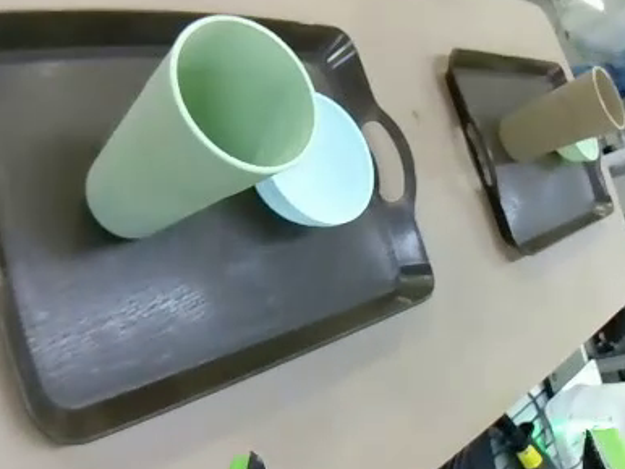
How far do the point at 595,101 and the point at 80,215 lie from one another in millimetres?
588

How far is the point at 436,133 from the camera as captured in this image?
2.206 feet

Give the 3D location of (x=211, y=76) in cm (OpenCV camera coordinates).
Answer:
(-6.1, -9.3, 33.4)

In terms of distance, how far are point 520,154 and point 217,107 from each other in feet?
1.74

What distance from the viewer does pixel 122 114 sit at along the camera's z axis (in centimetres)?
41.0

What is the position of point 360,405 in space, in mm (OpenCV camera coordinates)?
(39, 147, 488)

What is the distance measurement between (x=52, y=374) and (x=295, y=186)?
220mm

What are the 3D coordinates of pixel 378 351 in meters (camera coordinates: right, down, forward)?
(0.058, 0.106, 0.517)

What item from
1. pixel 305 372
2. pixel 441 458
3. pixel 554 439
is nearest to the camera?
pixel 305 372

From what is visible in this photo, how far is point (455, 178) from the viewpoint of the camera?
0.68 m

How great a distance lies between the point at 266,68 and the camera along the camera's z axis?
1.049ft

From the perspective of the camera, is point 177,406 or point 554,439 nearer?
point 177,406

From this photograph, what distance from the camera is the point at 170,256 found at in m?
0.41

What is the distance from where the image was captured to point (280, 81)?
320 millimetres

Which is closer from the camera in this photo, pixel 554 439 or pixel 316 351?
pixel 316 351

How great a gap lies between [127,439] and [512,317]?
1.622ft

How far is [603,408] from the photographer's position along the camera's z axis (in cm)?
94.2

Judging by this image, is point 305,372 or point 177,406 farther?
point 305,372

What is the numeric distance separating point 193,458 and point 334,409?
136 millimetres

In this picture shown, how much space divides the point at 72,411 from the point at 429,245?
0.40m

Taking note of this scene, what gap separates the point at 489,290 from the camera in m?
0.67

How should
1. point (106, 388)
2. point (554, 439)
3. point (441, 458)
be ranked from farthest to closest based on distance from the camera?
point (554, 439) > point (441, 458) > point (106, 388)

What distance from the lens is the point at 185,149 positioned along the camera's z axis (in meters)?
0.27
